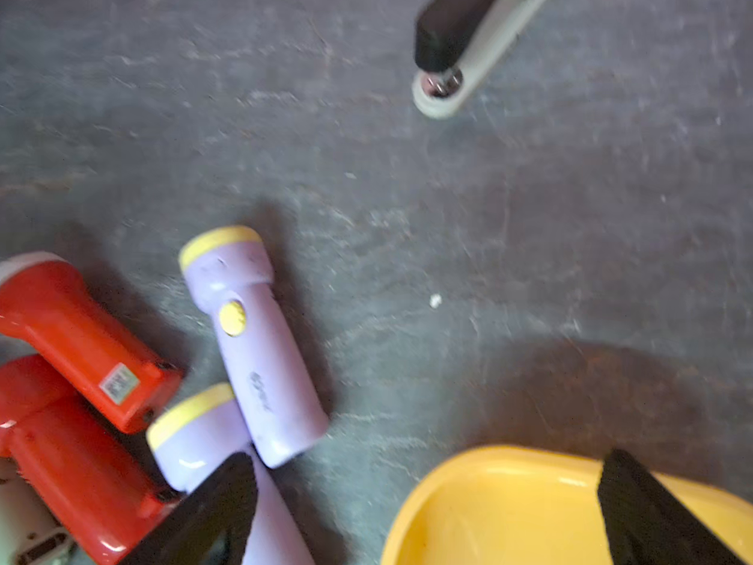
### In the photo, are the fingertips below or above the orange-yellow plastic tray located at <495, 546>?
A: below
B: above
B: above

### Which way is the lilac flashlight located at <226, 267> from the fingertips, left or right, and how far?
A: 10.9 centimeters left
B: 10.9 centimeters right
A: 10.9 centimeters left

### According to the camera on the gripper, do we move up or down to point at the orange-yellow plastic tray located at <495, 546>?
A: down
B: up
A: down

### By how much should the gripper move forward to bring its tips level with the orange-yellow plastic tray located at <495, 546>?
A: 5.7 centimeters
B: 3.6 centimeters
A: 5.7 centimeters

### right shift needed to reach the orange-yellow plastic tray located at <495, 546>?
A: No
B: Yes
B: Yes

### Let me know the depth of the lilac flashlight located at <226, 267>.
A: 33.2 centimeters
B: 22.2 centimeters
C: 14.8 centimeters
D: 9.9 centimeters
B: 22.2 centimeters

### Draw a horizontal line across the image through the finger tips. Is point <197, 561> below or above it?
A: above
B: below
B: below

